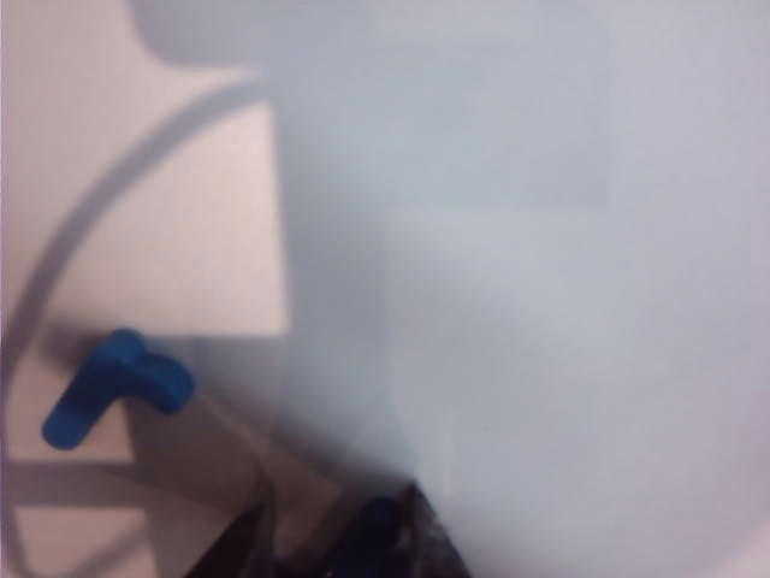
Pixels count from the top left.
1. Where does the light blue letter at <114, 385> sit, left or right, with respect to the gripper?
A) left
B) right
A
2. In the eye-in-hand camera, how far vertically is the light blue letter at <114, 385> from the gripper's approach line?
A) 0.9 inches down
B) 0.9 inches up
B
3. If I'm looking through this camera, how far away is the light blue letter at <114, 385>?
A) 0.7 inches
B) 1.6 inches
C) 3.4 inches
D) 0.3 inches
C
